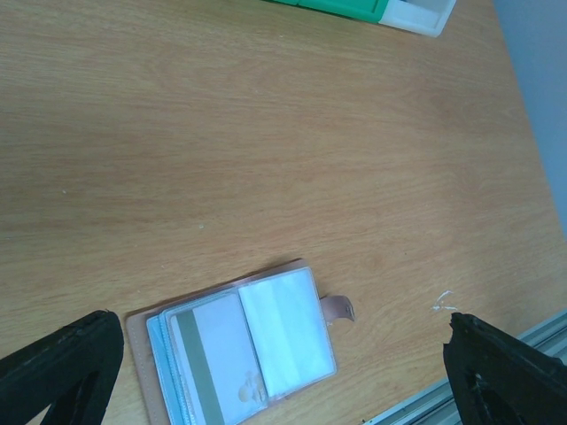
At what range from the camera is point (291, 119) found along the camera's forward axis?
354 mm

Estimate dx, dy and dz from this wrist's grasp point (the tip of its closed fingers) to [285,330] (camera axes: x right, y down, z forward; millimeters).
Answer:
(3, 66, 190)

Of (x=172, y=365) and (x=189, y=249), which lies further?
(x=189, y=249)

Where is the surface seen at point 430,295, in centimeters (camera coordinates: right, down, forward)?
(17.3, 9.9, 39.9)

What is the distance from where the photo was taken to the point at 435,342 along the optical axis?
38.8cm

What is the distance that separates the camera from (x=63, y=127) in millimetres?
248

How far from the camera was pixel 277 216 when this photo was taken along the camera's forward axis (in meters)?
0.320

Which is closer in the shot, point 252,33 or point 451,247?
point 252,33

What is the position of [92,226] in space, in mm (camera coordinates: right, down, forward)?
(-133, 12, 243)

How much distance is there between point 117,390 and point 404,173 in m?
0.365

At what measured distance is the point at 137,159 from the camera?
0.269 metres

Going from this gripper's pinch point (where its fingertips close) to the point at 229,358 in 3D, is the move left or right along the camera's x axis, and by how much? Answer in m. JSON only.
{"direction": "left", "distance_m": 0.039}

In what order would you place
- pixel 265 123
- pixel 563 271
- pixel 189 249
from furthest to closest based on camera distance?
1. pixel 563 271
2. pixel 265 123
3. pixel 189 249

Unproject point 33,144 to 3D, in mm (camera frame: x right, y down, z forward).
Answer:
(-170, -45, 236)

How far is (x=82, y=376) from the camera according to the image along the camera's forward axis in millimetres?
78

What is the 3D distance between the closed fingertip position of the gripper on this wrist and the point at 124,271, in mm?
189

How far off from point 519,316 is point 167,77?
1.771 feet

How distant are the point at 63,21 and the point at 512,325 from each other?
0.607 metres

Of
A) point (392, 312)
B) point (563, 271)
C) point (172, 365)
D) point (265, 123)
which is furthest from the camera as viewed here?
point (563, 271)

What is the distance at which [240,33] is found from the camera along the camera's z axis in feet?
1.134

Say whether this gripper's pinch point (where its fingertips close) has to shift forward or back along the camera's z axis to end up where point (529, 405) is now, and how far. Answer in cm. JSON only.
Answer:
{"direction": "back", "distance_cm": 3.2}

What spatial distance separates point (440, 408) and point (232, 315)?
274 mm

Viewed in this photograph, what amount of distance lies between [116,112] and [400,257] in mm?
315

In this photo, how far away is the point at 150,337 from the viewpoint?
23.6 centimetres

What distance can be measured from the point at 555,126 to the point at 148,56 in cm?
70.1

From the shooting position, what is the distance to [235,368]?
0.849 ft

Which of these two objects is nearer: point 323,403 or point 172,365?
point 172,365
